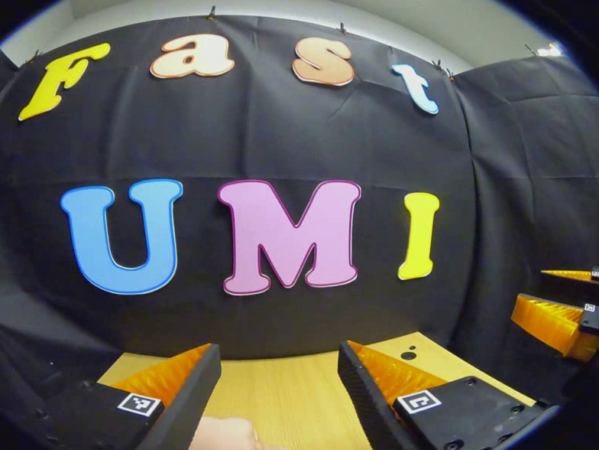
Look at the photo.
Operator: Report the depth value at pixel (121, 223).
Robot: approx. 48.0 cm
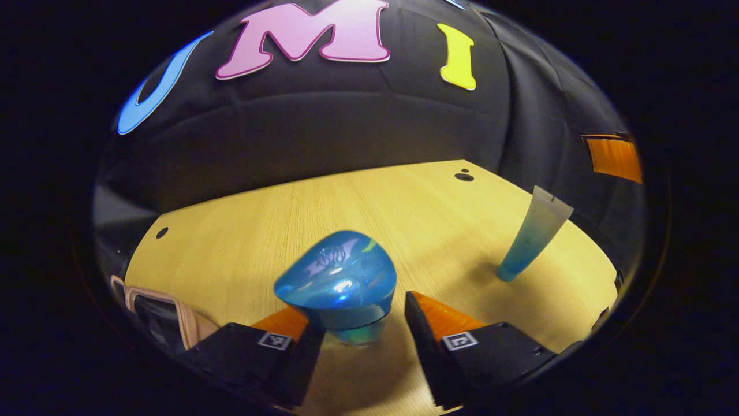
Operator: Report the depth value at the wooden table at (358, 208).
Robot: approx. 34.7 cm
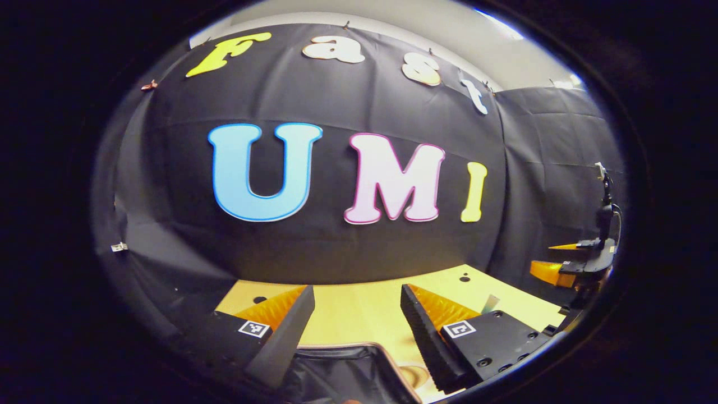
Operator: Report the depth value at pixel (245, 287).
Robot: approx. 53.8 cm
